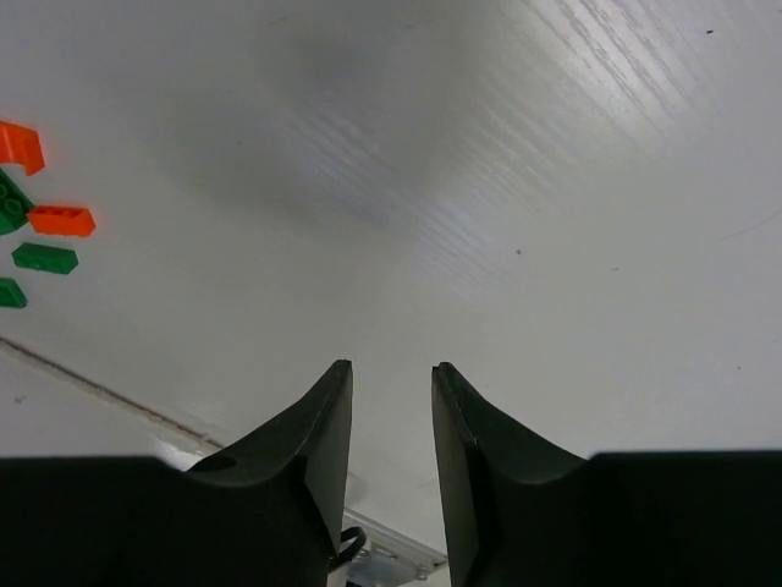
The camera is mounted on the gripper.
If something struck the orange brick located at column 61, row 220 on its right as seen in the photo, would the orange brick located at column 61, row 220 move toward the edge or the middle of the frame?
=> The edge
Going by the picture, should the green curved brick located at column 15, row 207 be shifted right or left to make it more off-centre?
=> Left
